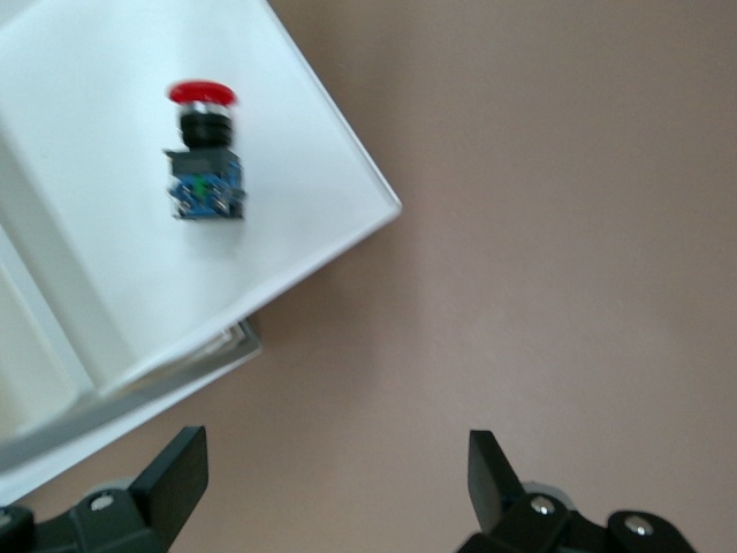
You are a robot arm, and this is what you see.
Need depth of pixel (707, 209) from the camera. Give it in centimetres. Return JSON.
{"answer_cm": 38.3}
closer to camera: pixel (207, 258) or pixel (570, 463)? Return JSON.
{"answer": "pixel (207, 258)"}
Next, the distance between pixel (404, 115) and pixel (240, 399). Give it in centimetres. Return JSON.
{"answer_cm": 31.5}
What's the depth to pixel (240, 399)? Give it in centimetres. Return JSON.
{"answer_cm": 43.7}
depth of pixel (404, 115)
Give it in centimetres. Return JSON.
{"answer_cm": 41.4}
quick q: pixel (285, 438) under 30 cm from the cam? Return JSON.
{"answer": false}
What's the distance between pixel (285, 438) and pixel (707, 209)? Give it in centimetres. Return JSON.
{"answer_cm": 43.5}
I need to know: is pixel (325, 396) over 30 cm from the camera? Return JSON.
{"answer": true}
